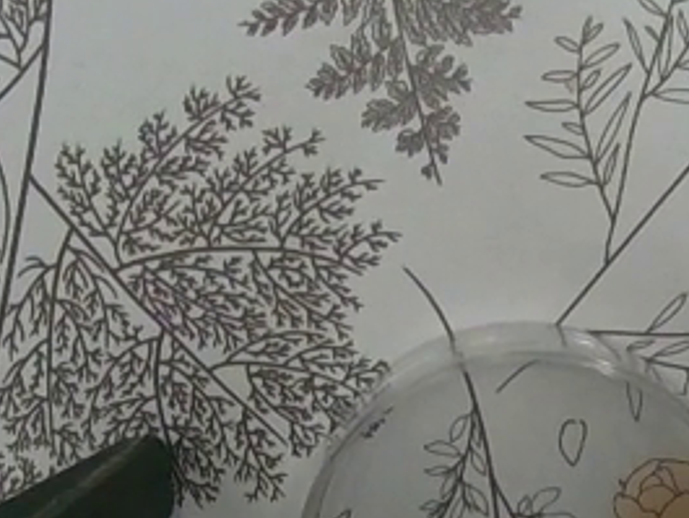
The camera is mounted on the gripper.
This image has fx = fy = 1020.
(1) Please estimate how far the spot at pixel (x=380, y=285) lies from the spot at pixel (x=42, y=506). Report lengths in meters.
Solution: 0.056
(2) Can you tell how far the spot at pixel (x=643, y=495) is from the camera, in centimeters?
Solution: 14.8
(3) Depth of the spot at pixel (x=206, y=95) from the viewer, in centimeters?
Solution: 14.7
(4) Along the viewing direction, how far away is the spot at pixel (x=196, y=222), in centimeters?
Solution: 14.9
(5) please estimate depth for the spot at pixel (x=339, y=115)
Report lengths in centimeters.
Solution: 14.5
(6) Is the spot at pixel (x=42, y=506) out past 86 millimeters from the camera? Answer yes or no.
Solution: Yes.
